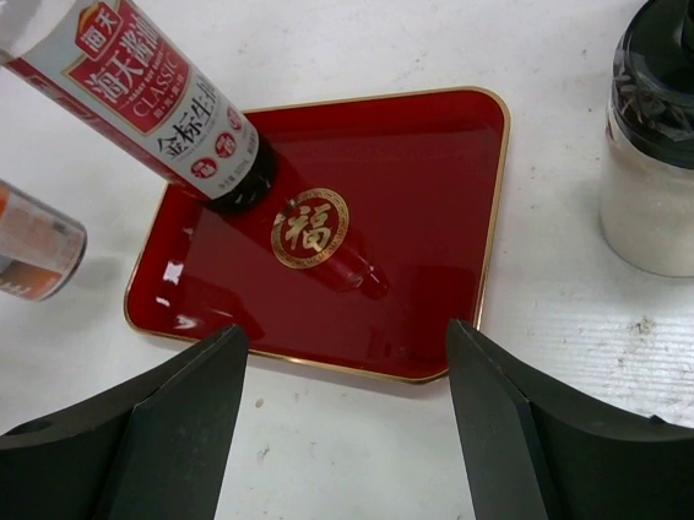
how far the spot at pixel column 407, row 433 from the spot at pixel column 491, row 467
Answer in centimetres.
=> 14.1
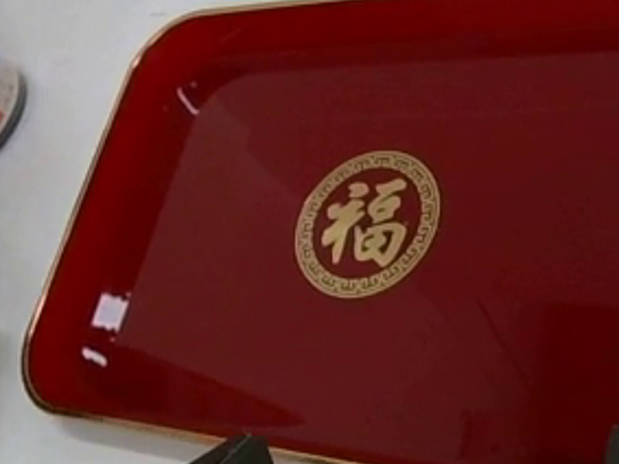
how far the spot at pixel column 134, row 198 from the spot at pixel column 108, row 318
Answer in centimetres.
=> 4.9
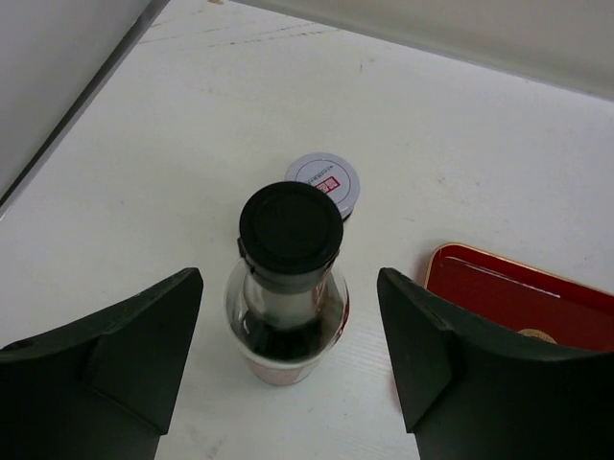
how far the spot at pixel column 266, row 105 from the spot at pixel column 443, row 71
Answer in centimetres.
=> 24.8
